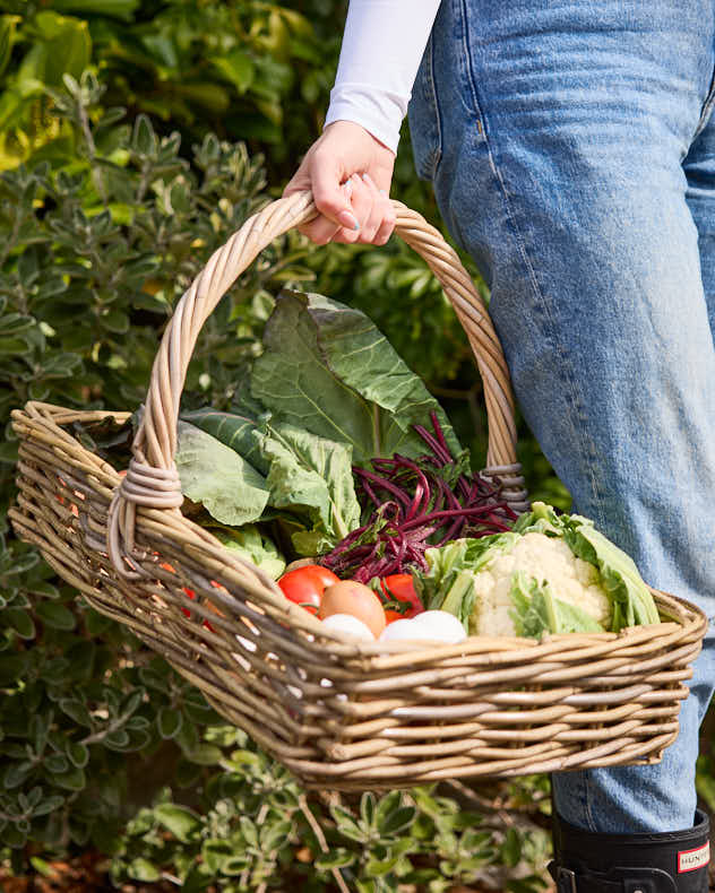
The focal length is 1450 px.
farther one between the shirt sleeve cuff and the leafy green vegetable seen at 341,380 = leafy green vegetable
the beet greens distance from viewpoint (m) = 1.24
